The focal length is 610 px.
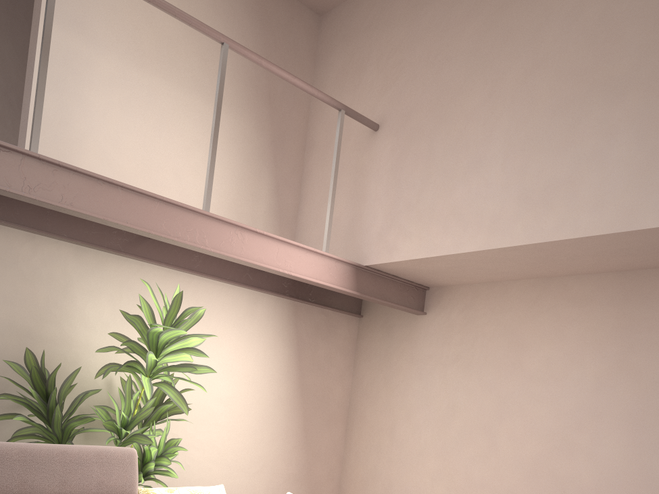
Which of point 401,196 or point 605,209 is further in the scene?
point 401,196

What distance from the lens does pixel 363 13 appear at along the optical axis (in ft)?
16.3

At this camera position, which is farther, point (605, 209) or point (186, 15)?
point (186, 15)

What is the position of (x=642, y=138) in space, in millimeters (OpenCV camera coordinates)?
(1459, -490, 3024)

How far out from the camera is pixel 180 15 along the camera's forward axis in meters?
3.61

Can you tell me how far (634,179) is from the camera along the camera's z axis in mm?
2989

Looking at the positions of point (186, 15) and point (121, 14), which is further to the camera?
point (121, 14)

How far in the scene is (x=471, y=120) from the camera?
3878mm

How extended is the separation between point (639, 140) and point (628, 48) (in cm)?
48

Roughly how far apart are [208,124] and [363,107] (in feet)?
3.55

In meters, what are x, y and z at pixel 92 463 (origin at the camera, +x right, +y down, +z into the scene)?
(-1.10, 0.97, 2.71)

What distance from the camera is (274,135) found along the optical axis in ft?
16.2

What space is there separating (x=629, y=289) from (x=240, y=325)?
2541 millimetres

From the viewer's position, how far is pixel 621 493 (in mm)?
3157

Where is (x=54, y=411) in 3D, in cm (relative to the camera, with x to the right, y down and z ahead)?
(-137, 80, 299)

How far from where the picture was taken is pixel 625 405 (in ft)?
10.9

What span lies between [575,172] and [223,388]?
2600 millimetres

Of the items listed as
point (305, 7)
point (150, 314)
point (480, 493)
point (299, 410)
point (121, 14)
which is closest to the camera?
point (150, 314)

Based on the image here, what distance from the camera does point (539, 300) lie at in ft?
12.9

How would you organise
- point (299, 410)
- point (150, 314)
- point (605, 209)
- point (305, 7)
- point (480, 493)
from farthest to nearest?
point (305, 7), point (299, 410), point (480, 493), point (150, 314), point (605, 209)

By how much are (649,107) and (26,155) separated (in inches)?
112

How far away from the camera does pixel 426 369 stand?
14.7ft

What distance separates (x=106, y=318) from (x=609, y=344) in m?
3.01
